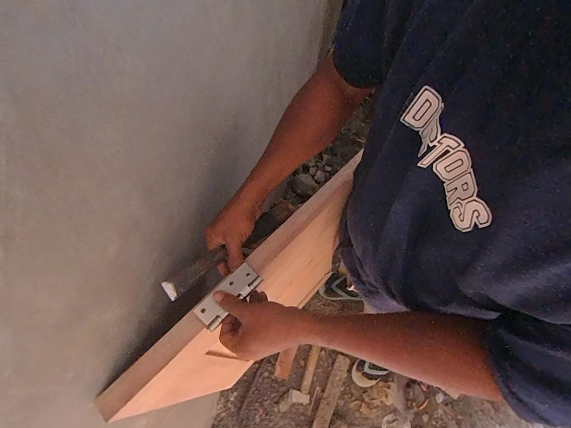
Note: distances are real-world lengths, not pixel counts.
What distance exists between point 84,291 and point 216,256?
0.587 ft

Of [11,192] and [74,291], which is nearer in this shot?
[11,192]

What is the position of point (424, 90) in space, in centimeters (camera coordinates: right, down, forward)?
(11.9, -10.6, 23.3)

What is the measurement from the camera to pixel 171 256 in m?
0.436

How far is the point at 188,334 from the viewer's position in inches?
15.43

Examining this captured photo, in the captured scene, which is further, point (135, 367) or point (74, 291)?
point (135, 367)

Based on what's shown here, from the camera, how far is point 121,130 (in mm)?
294

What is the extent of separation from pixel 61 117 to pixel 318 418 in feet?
4.158

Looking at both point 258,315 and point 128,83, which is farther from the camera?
point 258,315

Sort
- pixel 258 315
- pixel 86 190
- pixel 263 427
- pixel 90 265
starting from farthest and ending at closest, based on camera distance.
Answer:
pixel 263 427
pixel 258 315
pixel 90 265
pixel 86 190

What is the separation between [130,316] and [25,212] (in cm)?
22.5

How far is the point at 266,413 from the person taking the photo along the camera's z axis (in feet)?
3.624

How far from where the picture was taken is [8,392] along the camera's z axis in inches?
9.47

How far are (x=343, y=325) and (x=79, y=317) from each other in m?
0.302

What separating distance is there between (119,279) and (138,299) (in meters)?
0.062

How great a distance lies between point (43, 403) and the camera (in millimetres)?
279

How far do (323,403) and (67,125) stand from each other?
48.96 inches

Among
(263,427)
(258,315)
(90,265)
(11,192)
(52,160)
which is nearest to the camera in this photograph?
(11,192)

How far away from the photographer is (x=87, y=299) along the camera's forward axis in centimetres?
30.3

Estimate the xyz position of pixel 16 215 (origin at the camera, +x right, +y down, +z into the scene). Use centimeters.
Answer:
(-21.2, 0.1, 21.4)

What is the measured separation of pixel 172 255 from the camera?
17.24 inches

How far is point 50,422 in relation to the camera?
29.4 centimetres

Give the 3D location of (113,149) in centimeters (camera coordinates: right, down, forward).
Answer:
(-18.4, -6.9, 28.9)
